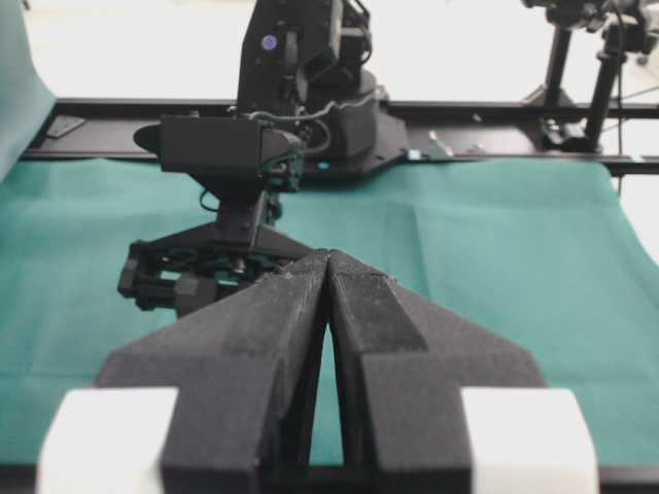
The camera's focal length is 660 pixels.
From the viewpoint of this photo, the spot at x=310, y=209 is 64cm away.
The camera sees the spot at x=478, y=278 at a depth of 55cm.
The camera's distance to the spot at x=594, y=20 is greater than its distance to the spot at x=336, y=27 by 20cm.
The estimated depth of the spot at x=72, y=364 from the camera is 47cm.
In camera coordinates, the spot at x=187, y=186 has a depth of 67cm.
The distance from the camera to the spot at x=366, y=76 is 68cm.
Going straight from the spot at x=72, y=364 to the spot at x=336, y=27 covers 31cm.
